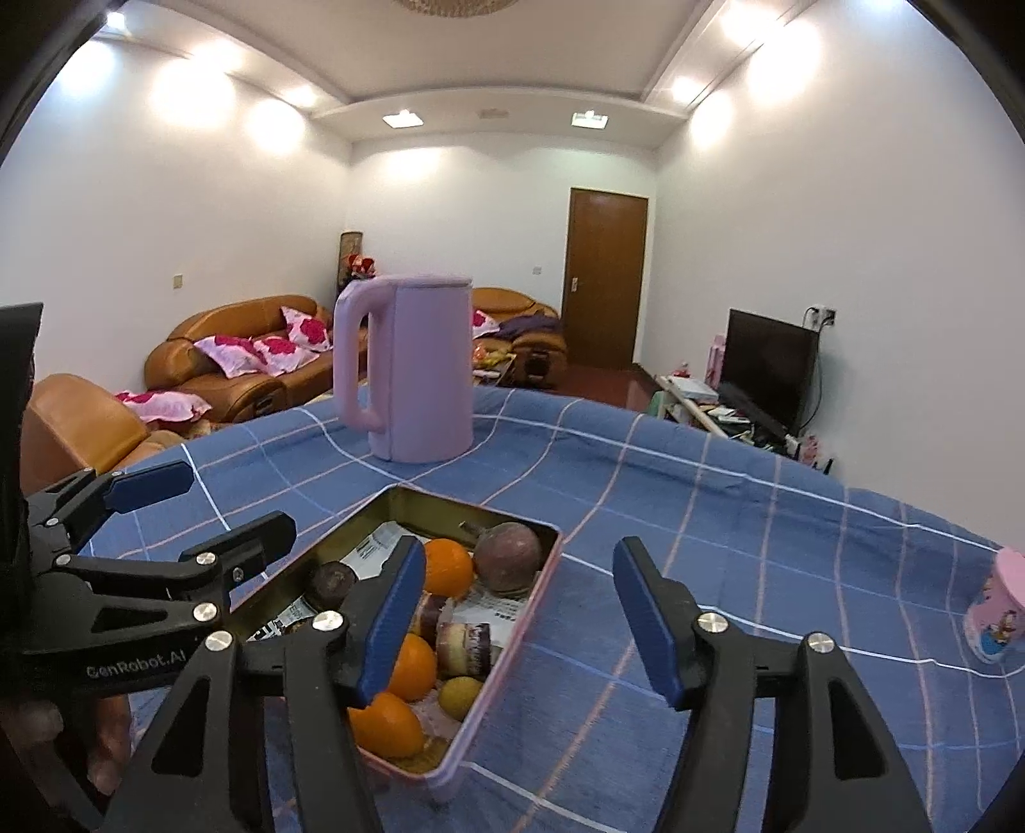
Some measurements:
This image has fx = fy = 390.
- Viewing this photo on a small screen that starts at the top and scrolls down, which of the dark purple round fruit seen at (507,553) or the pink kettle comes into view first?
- the pink kettle
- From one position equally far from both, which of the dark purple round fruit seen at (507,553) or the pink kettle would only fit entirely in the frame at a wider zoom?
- the pink kettle
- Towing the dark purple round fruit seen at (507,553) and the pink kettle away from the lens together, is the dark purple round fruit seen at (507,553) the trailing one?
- yes
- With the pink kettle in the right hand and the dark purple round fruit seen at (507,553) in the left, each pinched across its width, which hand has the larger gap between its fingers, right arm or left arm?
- right arm
